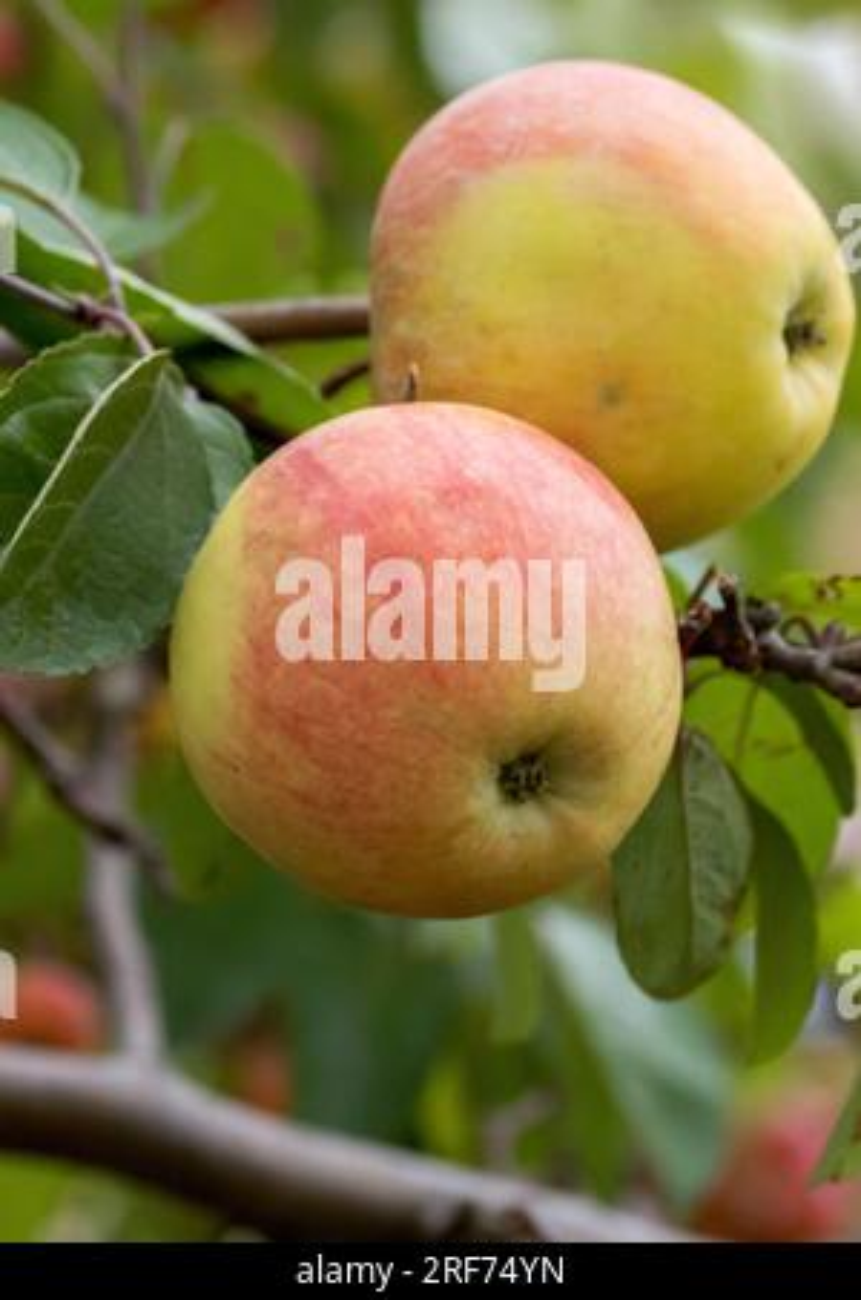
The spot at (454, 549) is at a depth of 22.0 inches.
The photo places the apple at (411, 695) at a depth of 21.9 inches.
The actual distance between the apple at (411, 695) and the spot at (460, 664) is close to 0.3 inches.
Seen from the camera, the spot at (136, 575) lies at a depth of 23.3 inches.
